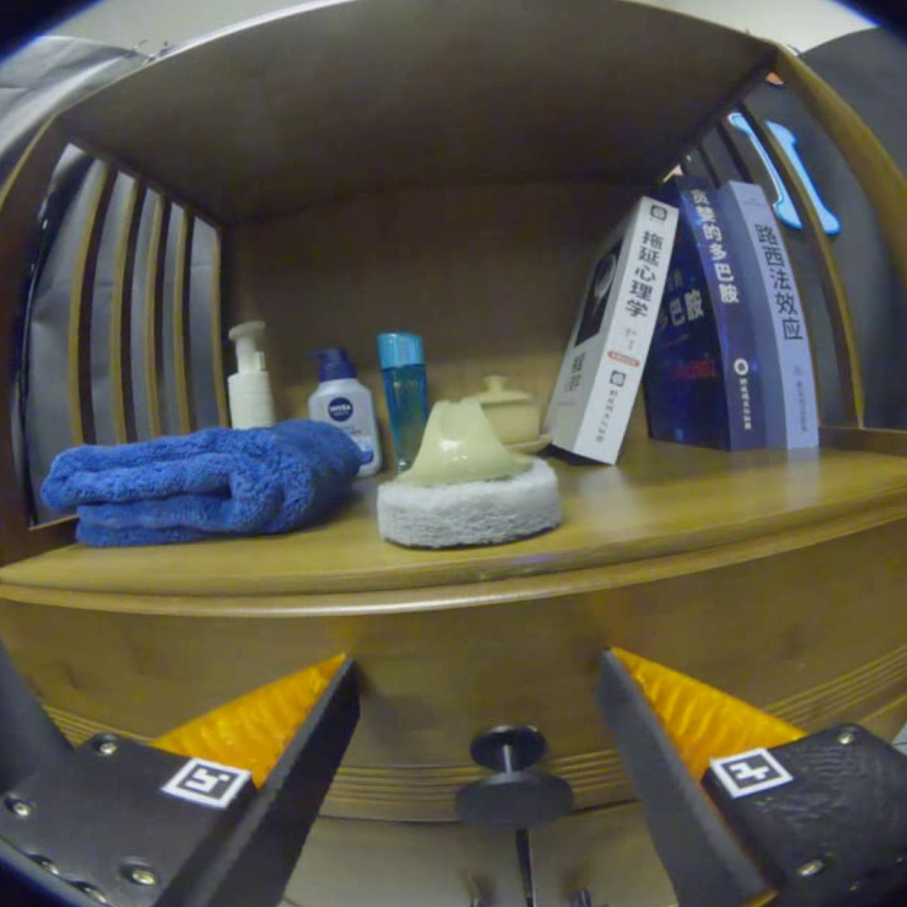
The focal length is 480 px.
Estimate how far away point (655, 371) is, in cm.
42.8
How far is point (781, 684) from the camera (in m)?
0.145
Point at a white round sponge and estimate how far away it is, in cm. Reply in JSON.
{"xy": [503, 509], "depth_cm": 16.6}
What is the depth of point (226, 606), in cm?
14.3
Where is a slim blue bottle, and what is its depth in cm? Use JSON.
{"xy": [400, 345], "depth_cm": 39.0}
